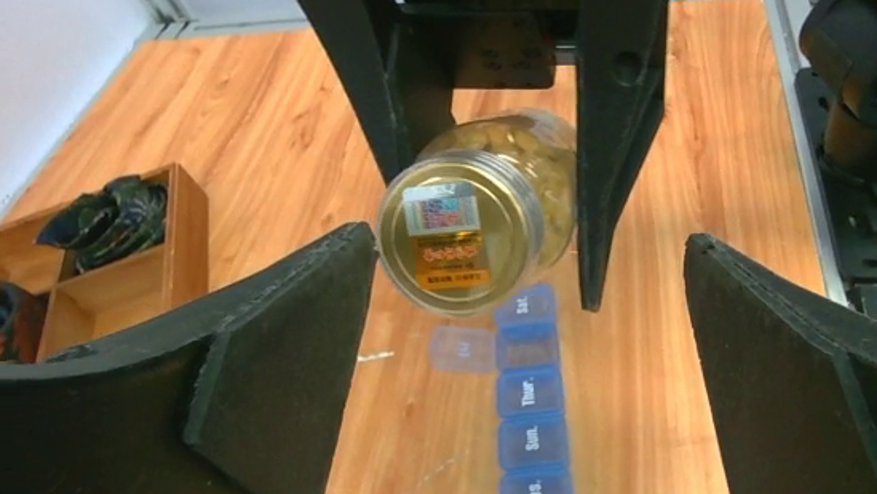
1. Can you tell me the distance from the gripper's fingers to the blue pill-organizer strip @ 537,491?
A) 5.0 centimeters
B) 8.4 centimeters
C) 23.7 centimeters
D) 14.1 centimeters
C
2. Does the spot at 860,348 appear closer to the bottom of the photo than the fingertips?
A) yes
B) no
A
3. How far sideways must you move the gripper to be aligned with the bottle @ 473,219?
1.0 centimeters to the left
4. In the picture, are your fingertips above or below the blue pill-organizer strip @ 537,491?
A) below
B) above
B
